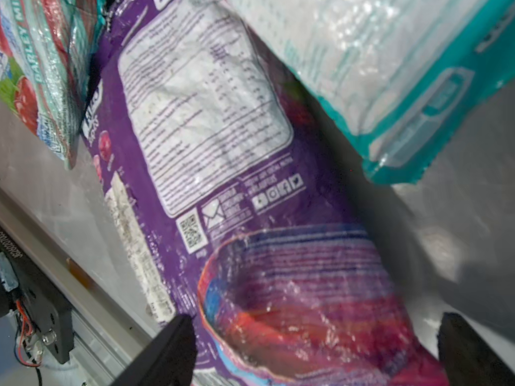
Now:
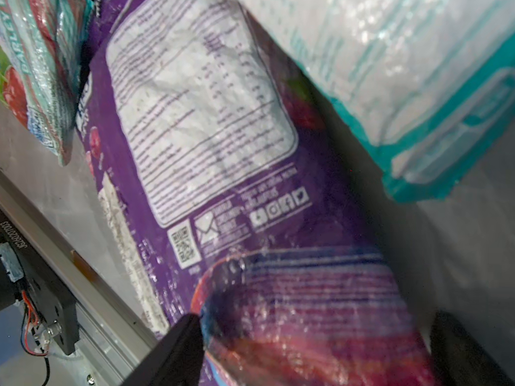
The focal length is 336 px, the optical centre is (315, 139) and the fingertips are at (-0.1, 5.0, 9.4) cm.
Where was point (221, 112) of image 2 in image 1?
[226, 111]
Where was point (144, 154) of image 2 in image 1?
[154, 152]
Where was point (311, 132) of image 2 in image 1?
[304, 127]
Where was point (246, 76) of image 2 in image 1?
[248, 80]
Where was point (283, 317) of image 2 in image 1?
[282, 288]
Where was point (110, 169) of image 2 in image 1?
[120, 168]
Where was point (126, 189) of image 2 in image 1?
[137, 185]
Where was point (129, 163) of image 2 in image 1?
[140, 161]
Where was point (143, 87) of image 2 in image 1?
[155, 92]
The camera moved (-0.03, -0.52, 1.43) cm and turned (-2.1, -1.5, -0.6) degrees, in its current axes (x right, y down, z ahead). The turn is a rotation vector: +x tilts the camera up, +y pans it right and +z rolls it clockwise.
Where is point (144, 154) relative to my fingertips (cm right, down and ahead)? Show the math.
Same point in image 1: (154, 152)
Lens distortion: small
With the camera's turn undone = (154, 152) rotated by (2.1, 1.5, 0.6) degrees = (165, 138)
Parallax in x = 165 - 144 = 21 px
Pixels from centre = 165 - 315 = -150 px
Depth = (focal length × move right - pixels from centre × move ahead) / parallax = (336 × (-0.03) - (-150) × 1.43) / 21 = (-10.08 - (-214.5)) / 21 = 204.42 / 21 = 9.7 cm
Right of the camera = (x - centre x) × depth / focal length = (144 - 315) × 9.7 / 336 = -4.9 cm
Down from the camera = (y - centre y) × depth / focal length = (154 - 139) × 9.7 / 336 = 0.4 cm
From the fingertips = (right, down, depth) - fingertips = (-4.9, 0.4, 9.7) - (-0.1, 5.0, 9.4) = (-4.8, -4.6, 0.3) cm
Is that point where the fingertips would close? no
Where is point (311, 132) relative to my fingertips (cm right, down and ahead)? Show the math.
Same point in image 1: (304, 127)
Lens distortion: small
With the camera's turn undone = (304, 127) rotated by (2.1, 1.5, 0.6) degrees = (313, 115)
Parallax in y = 115 - 132 = -17 px
Pixels from centre = 115 - 139 = -24 px
Depth = (focal length × move down - pixels from centre × move ahead) / parallax = (336 × (-0.52) - (-24) × 1.43) / (-17) = (-174.72 - (-34.32)) / (-17) = -140.4 / (-17) = 8.3 cm
Right of the camera = (x - centre x) × depth / focal length = (311 - 315) × 8.3 / 336 = -0.1 cm
Down from the camera = (y - centre y) × depth / focal length = (132 - 139) × 8.3 / 336 = -0.2 cm
From the fingertips = (right, down, depth) - fingertips = (-0.1, -0.2, 8.3) - (-0.1, 5.0, 9.4) = (0.0, -5.2, -1.1) cm
Is that point where the fingertips would close? no
